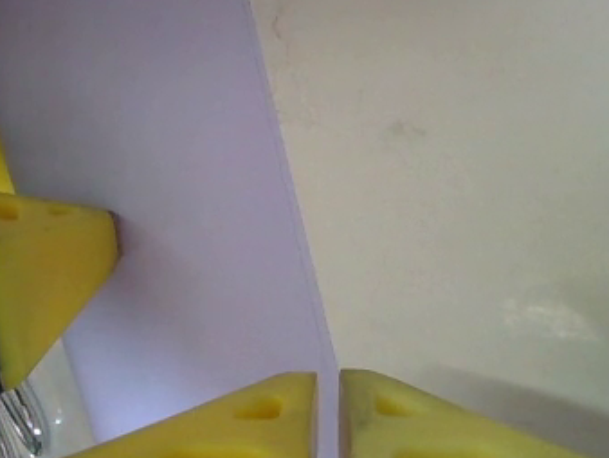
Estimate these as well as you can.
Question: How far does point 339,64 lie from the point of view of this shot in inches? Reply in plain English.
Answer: Roughly 4.4 in from the viewpoint.

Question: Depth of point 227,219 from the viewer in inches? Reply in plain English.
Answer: Depth: 5.9 in.

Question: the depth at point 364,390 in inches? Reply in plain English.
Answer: Looks like 3.4 in.

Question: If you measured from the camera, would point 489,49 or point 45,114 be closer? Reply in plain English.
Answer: Point 489,49.

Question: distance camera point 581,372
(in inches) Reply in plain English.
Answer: It's roughly 3.9 in from the lens.

